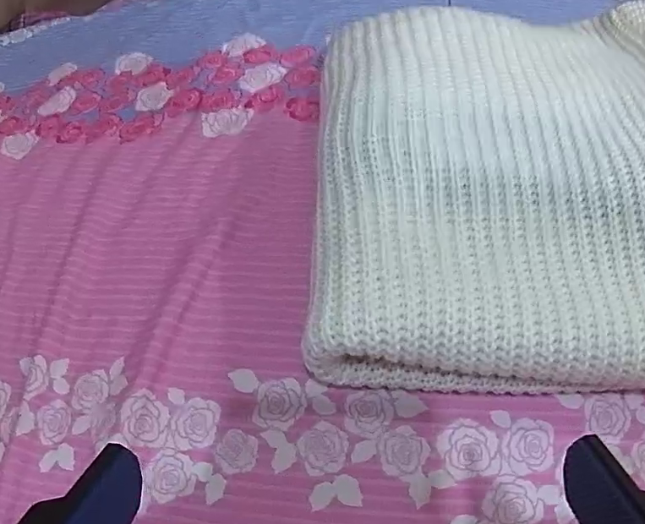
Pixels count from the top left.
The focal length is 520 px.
> What's nearer the camera in this picture, the spot at pixel (532, 160) or the spot at pixel (167, 279)?
The spot at pixel (532, 160).
> Which sits further from the lens, the spot at pixel (503, 446) or the spot at pixel (24, 399)?
The spot at pixel (24, 399).
> Is the spot at pixel (166, 233) more in the foreground than the spot at pixel (360, 335)? Answer yes or no.
No.
